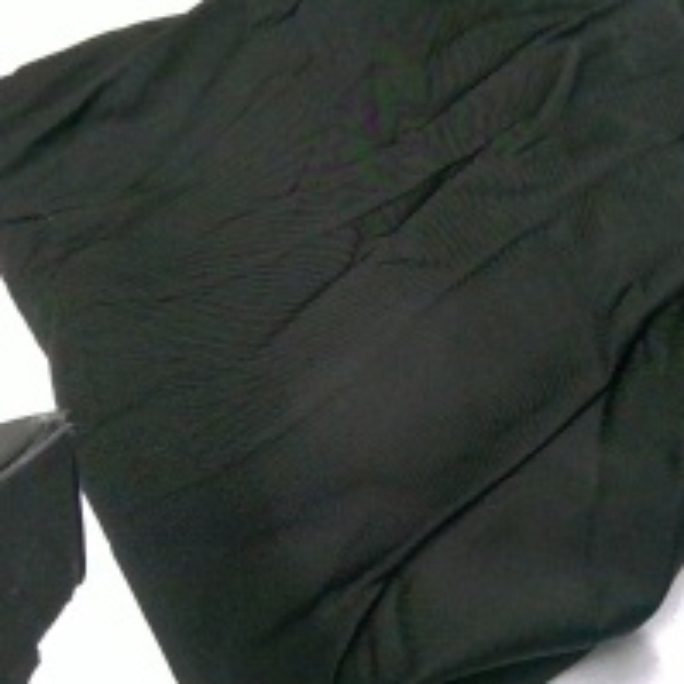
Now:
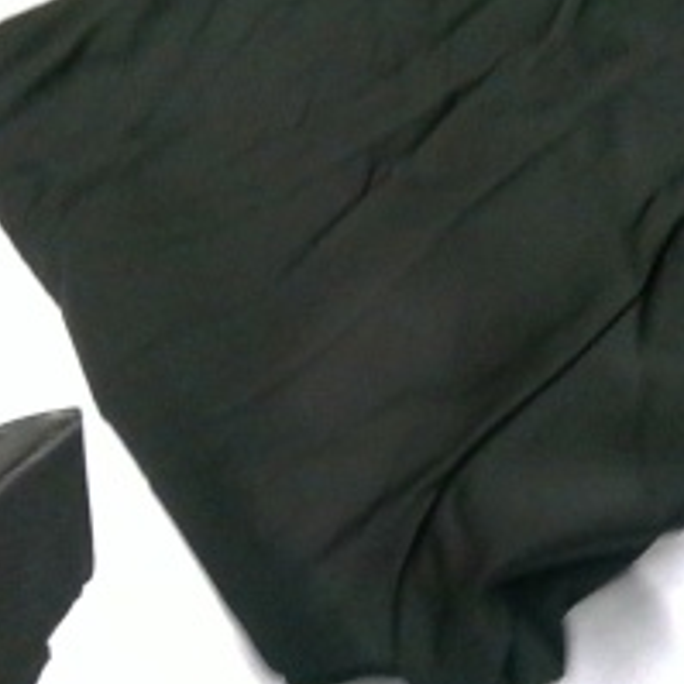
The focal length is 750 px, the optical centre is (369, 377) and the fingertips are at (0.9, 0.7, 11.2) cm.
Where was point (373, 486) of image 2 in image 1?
[322, 573]
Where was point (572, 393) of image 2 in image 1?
[529, 487]
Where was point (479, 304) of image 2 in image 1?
[446, 389]
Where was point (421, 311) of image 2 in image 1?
[388, 393]
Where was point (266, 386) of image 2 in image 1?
[232, 459]
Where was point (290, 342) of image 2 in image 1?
[260, 415]
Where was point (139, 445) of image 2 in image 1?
[106, 507]
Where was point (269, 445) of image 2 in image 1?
[227, 522]
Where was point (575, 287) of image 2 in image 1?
[542, 377]
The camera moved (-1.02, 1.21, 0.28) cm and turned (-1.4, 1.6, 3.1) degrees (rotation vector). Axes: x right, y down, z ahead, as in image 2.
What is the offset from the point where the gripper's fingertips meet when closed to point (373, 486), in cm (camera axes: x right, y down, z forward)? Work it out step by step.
In image 1: (322, 573)
Lens distortion: small
With the camera's turn undone = (322, 573) rotated by (1.4, -1.6, -3.1) degrees = (311, 557)
Parallax in y = 557 - 486 = 71 px
Pixels from centre = 557 - 377 = 180 px
Depth = (focal length × move down - pixels from centre × move ahead) / parallax = (750 × 1.21 - 180 × 0.28) / 71 = (907.5 - 50.4) / 71 = 857.1 / 71 = 12.1 cm
Right of the camera = (x - centre x) × depth / focal length = (373 - 369) × 12.1 / 750 = 0.1 cm
Down from the camera = (y - centre y) × depth / focal length = (486 - 377) × 12.1 / 750 = 1.8 cm
Offset = (right, down, depth) - fingertips = (0.1, 1.8, 12.1) - (0.9, 0.7, 11.2) = (-0.8, 1.1, 0.9) cm
Between the fingers? maybe
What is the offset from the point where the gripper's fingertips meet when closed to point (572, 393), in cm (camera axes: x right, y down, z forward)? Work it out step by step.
In image 1: (529, 487)
Lens distortion: small
With the camera's turn undone = (529, 487) rotated by (1.4, -1.6, -3.1) degrees = (512, 460)
Parallax in y = 460 - 393 = 67 px
Pixels from centre = 460 - 377 = 83 px
Depth = (focal length × move down - pixels from centre × move ahead) / parallax = (750 × 1.21 - 83 × 0.28) / 67 = (907.5 - 23.24) / 67 = 884.26 / 67 = 13.2 cm
Right of the camera = (x - centre x) × depth / focal length = (572 - 369) × 13.2 / 750 = 3.6 cm
Down from the camera = (y - centre y) × depth / focal length = (393 - 377) × 13.2 / 750 = 0.3 cm
Offset = (right, down, depth) - fingertips = (3.6, 0.3, 13.2) - (0.9, 0.7, 11.2) = (2.7, -0.4, 2.0) cm
Between the fingers? no
